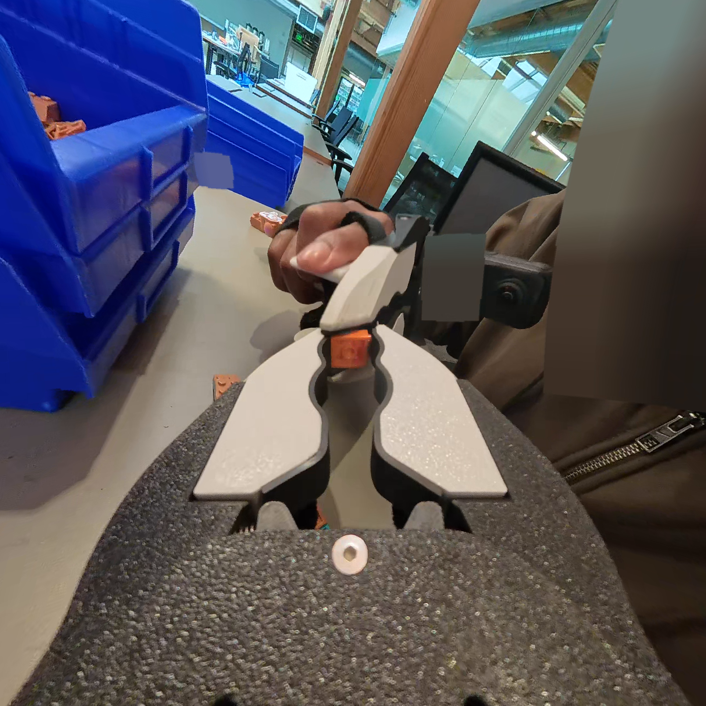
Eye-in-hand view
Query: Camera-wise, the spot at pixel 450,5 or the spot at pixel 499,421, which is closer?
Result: the spot at pixel 499,421
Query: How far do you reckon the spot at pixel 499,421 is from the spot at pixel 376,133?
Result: 169 cm
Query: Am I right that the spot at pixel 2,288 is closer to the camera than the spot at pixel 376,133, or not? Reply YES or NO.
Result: YES
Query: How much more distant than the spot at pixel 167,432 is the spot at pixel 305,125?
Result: 202 cm
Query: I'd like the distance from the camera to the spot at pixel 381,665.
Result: 4 cm
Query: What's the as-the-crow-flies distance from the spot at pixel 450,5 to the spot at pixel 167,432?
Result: 175 cm
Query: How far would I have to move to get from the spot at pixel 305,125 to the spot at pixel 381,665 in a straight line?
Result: 277 cm
